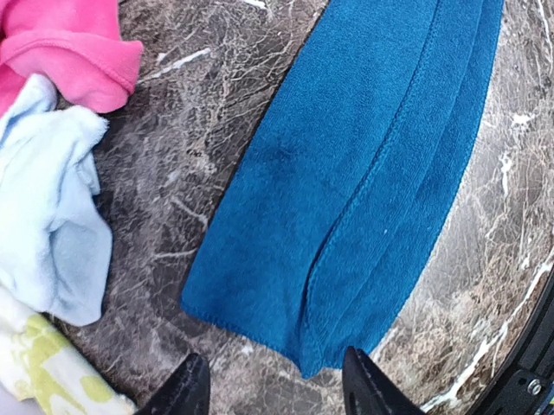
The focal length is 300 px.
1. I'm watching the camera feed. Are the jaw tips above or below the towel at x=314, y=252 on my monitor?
The jaw tips appear below the towel at x=314, y=252 in the camera image.
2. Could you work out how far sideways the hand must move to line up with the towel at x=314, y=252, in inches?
Roughly 1 in right for the towel at x=314, y=252.
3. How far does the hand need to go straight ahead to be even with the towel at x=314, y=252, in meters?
0.09 m or so.
